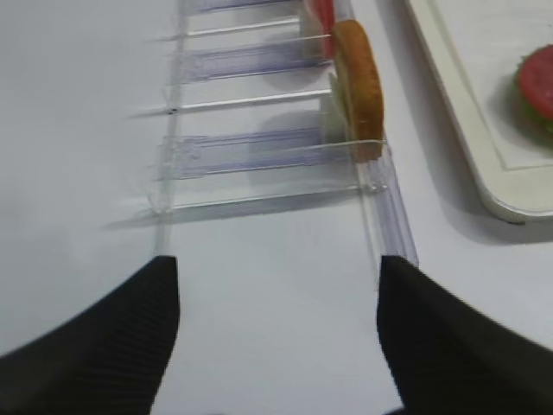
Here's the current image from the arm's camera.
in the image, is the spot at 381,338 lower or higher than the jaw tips In the image, the spot at 381,338 appears lower than the jaw tips.
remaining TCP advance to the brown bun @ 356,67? Around 6.6 inches forward.
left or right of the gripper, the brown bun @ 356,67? Right, judging by the image.
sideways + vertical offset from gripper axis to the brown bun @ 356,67 It's 1.9 inches right and 1.7 inches up.
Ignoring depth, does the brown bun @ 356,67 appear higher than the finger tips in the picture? Yes.
